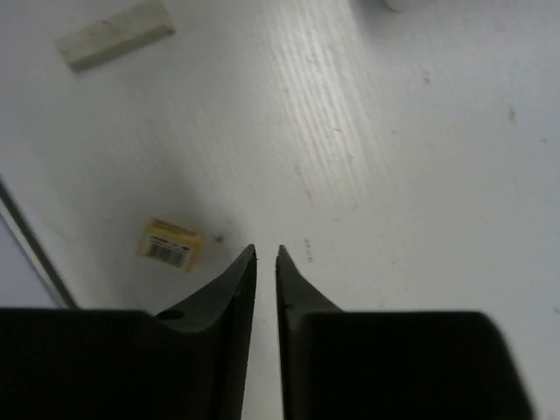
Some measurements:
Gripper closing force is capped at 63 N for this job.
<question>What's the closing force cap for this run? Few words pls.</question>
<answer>63 N max</answer>
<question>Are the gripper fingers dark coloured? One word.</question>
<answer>Yes</answer>
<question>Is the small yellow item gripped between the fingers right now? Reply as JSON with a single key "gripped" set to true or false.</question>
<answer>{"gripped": false}</answer>
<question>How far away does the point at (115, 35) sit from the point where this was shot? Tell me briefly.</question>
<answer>It's about 16.1 centimeters away.</answer>
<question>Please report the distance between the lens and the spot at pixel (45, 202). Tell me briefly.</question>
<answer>19.2 centimeters, roughly.</answer>
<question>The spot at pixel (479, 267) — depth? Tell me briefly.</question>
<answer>About 23.5 centimeters.</answer>
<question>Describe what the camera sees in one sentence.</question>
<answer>A blurry view of a scuffed white surface with a small yellow item with dark markings and a pale oblong block on it, with dark gripper fingers at the bottom.</answer>
